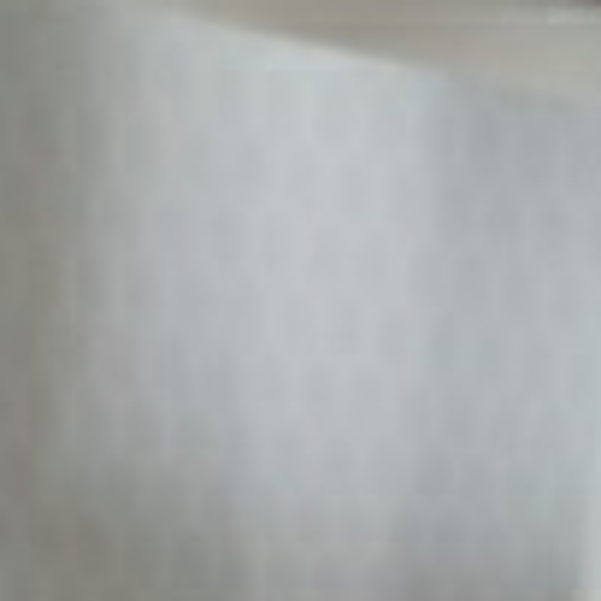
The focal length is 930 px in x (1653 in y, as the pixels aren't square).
If I'm looking through this camera, how far away is the point at [138, 580]?

around 5.5 inches

Determine whether the point at [321, 574] is located at a distance greater than 3 inches from the camera. (yes/no)

yes

Camera distance of the point at [85, 144]?

around 5.0 inches

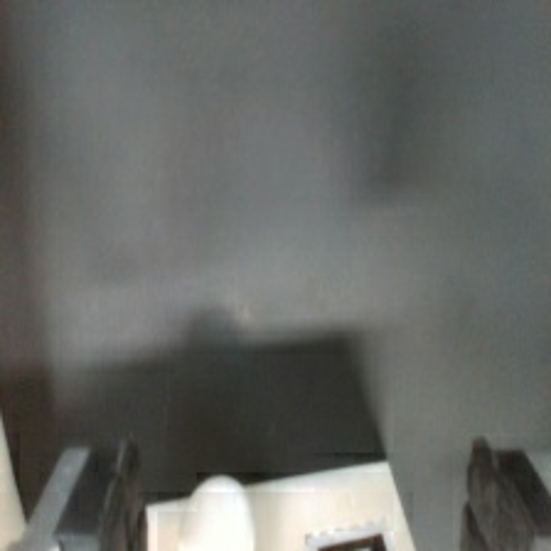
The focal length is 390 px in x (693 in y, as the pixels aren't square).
If I'm looking through this camera, how far away is the point at [15, 360]?

around 4.0 inches

Determine whether the point at [274, 313] is located at a distance greater than 3 inches from the camera. (yes/no)

yes

Camera distance of the point at [527, 215]?

around 4.3 inches

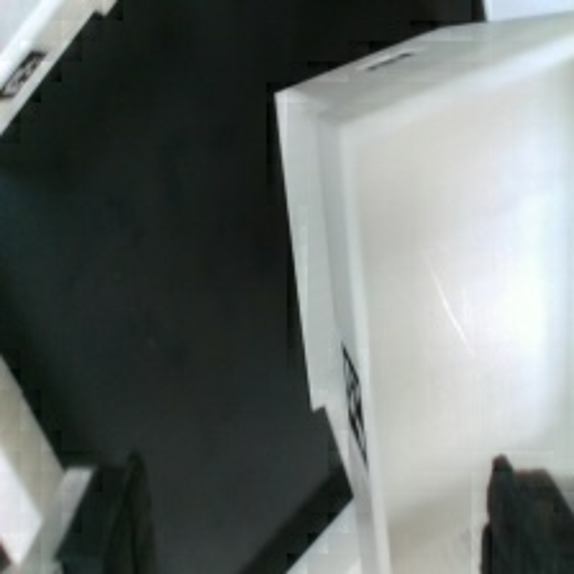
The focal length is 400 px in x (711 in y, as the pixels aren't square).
If I'm looking through this camera, how far away is the point at [170, 239]?

around 9.0 inches

Determine whether the point at [167, 454] is located at a distance greater than 19 inches from the camera. (yes/no)

no

Camera distance of the point at [526, 298]?

around 6.2 inches

